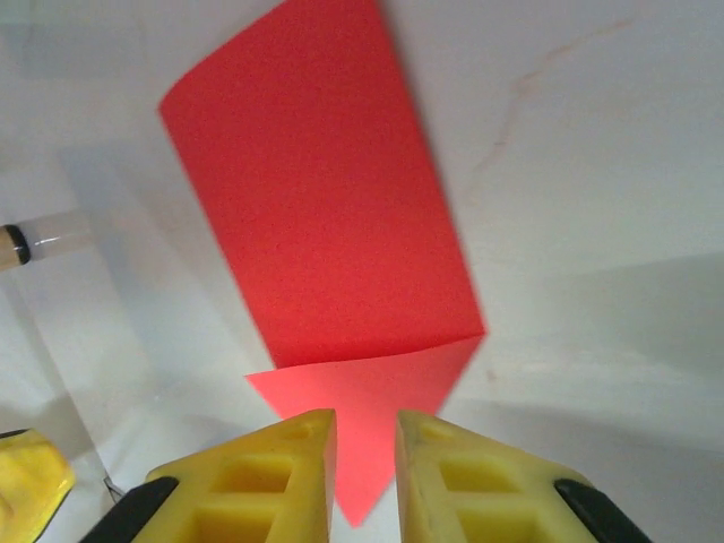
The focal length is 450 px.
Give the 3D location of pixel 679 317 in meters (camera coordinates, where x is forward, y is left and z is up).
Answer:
(0.090, -0.065, -0.009)

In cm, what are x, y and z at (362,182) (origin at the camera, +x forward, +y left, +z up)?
(13.2, -0.1, 2.6)

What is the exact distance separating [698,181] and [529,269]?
0.124ft

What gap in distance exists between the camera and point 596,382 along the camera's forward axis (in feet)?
0.350

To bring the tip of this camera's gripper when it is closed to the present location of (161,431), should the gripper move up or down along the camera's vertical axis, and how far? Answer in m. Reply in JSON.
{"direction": "down", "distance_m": 0.101}

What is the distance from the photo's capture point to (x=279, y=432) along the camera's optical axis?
79 millimetres

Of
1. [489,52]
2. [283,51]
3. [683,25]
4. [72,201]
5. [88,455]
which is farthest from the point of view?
[88,455]

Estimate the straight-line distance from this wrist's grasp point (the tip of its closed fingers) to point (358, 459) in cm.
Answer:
9.9

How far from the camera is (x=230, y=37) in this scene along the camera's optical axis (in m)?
0.148

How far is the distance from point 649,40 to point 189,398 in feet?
0.993

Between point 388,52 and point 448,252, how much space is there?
0.054 m

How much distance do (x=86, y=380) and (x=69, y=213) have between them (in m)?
0.267

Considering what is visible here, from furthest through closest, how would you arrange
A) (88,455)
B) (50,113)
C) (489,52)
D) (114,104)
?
(88,455) > (50,113) > (114,104) > (489,52)

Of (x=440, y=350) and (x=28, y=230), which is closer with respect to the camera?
(x=440, y=350)

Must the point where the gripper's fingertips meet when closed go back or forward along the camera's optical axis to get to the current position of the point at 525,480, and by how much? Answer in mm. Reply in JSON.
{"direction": "back", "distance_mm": 30}

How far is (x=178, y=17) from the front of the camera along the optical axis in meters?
0.163

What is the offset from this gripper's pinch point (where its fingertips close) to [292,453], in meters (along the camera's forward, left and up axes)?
(-0.022, 0.012, 0.004)

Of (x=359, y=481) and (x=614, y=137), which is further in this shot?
(x=359, y=481)

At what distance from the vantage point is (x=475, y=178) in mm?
109

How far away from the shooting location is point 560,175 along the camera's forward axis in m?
0.096

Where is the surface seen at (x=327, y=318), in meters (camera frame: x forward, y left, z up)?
(0.166, 0.012, -0.017)

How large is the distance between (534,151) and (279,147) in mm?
85

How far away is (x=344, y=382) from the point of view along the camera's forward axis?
0.171 metres

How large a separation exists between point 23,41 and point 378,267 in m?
0.285

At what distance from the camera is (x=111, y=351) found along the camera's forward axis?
388 mm

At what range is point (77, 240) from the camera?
1.117 ft

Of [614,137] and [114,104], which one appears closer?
[614,137]
